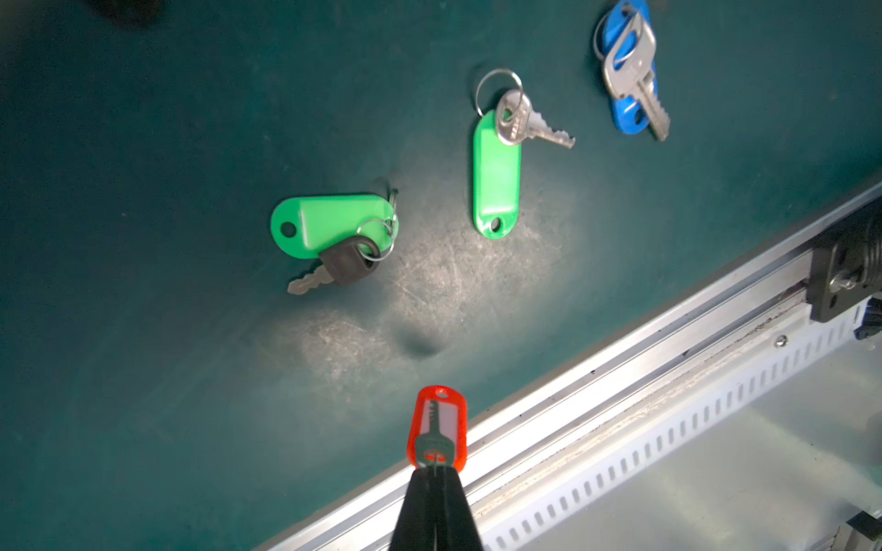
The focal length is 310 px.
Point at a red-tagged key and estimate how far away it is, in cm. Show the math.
Pixel: (436, 442)
Opposite edges: (411, 425), (466, 429)
Span in the image = √((466 − 411)² + (429 − 425)²) = 55 px
True span ≈ 2.0 cm
Depth = focal length × true span / span in the image = 310 × 2.0 / 55 = 11.3 cm
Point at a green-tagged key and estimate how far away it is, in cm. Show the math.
Pixel: (310, 222)
Opposite edges: (270, 230), (396, 222)
Span in the image = √((396 − 270)² + (230 − 222)²) = 126 px
True span ≈ 4.9 cm
Depth = focal length × true span / span in the image = 310 × 4.9 / 126 = 12.1 cm
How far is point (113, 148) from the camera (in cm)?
10.0
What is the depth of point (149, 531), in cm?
15.6
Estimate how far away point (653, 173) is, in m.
0.16
